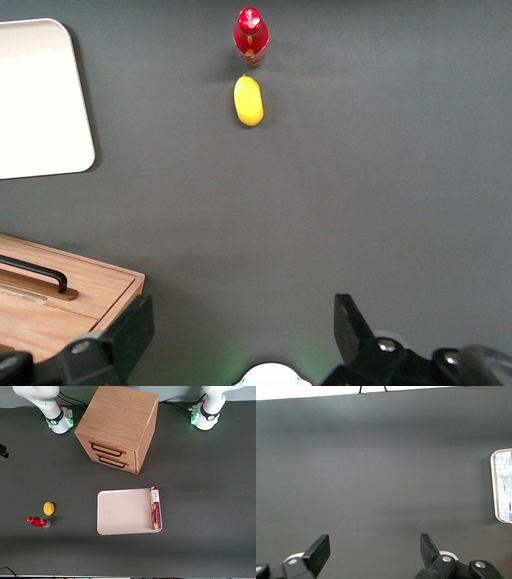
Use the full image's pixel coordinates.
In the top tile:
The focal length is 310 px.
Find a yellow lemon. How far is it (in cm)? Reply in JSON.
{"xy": [249, 99], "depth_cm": 53.2}
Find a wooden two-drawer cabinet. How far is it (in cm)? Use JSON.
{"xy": [56, 299], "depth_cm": 50.3}
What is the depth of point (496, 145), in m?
0.594
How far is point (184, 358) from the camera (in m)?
0.686
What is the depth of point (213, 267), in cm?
64.0
